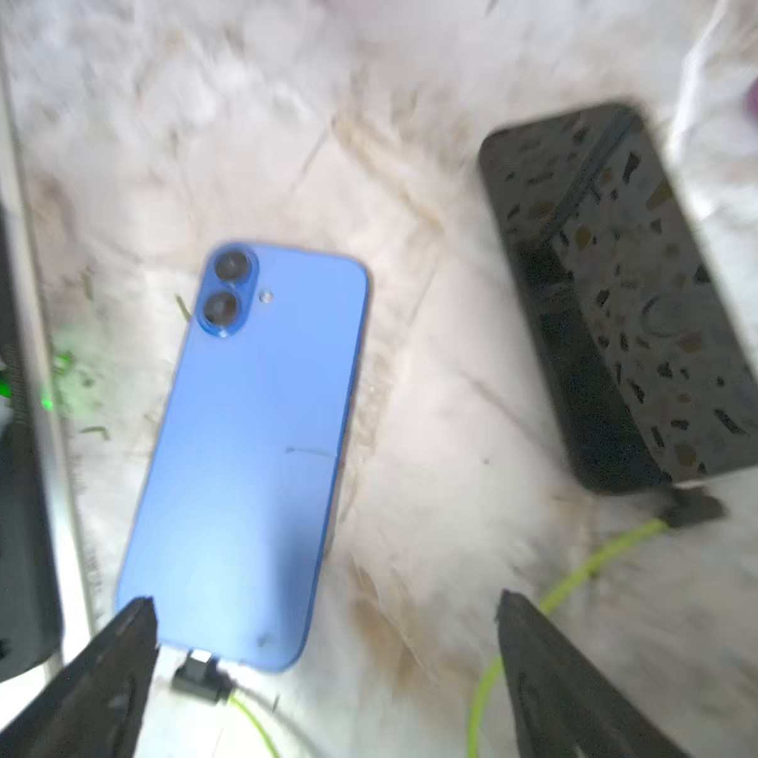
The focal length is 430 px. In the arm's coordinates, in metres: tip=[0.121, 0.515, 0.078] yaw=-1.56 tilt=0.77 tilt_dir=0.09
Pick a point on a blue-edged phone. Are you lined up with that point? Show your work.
Blue-edged phone: pixel (225, 548)
Going straight down, the gripper lands at: (344, 580)
Error right in the image ≈ -0.043 m
Error up in the image ≈ 0.009 m
Image right, in the arm's axes = (cos(yaw), sin(yaw)) = (cos(-1.56), sin(-1.56)) = (0.011, -1.000)
Image up, in the arm's axes = (-sin(yaw), cos(yaw)) = (1.000, 0.011)
Move = error right × image right + error up × image up = -0.043 × (0.011, -1.000) + 0.009 × (1.000, 0.011) = (0.009, 0.043) m
Goal = tip + move = (0.121, 0.515) + (0.009, 0.043) = (0.130, 0.558) m
Distance to move = √(0.009² + 0.043²) = 0.044 m
Lined up (within 0.02 m)? 0.044 ≥ 0.02, so no
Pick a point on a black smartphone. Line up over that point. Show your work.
Black smartphone: pixel (655, 390)
Going straight down, the gripper lands at: (344, 580)
Error right in the image ≈ 0.115 m
Error up in the image ≈ 0.062 m
Image right, in the arm's axes = (cos(yaw), sin(yaw)) = (cos(-1.56), sin(-1.56)) = (0.011, -1.000)
Image up, in the arm's axes = (-sin(yaw), cos(yaw)) = (1.000, 0.011)
Move = error right × image right + error up × image up = 0.115 × (0.011, -1.000) + 0.062 × (1.000, 0.011) = (0.063, -0.114) m
Goal = tip + move = (0.121, 0.515) + (0.063, -0.114) = (0.184, 0.401) m
Distance to move = √(0.063² + (-0.114)²) = 0.130 m
Already lined up (within 0.02 m)? 0.130 ≥ 0.02, so no
